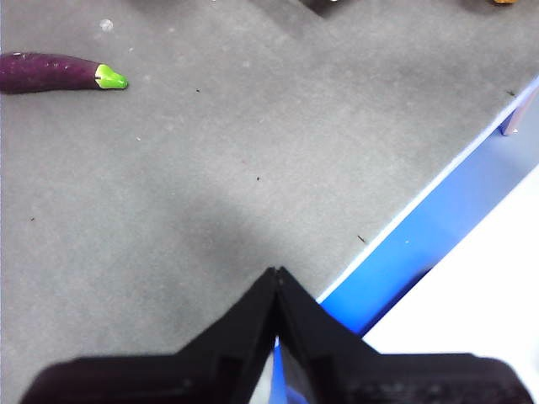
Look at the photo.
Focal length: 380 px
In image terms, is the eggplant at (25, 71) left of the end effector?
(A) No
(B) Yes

B

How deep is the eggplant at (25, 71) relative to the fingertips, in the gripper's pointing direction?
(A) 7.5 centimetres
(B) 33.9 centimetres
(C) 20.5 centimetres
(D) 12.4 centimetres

B

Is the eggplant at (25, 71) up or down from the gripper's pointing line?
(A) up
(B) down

A

